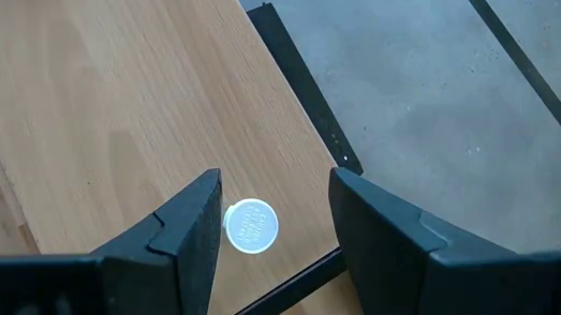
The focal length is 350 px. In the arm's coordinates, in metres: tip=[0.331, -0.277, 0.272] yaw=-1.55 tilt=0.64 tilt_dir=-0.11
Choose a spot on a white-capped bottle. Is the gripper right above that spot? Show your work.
White-capped bottle: pixel (249, 226)
Going straight down, the gripper lands at: (256, 195)
Error right in the picture ≈ -0.003 m
Error up in the picture ≈ -0.015 m
Picture right, in the arm's axes = (cos(yaw), sin(yaw)) = (cos(-1.55), sin(-1.55)) = (0.021, -1.000)
Picture up, in the arm's axes = (-sin(yaw), cos(yaw)) = (1.000, 0.021)
Move = error right * picture right + error up * picture up = -0.003 * (0.021, -1.000) + (-0.015) * (1.000, 0.021) = (-0.015, 0.003) m
Goal = tip + move = (0.331, -0.277) + (-0.015, 0.003) = (0.316, -0.274) m
Distance to move = sqrt((-0.015)^2 + 0.003^2) = 0.015 m
Lined up (within 0.02 m)? 0.015 < 0.02, so yes
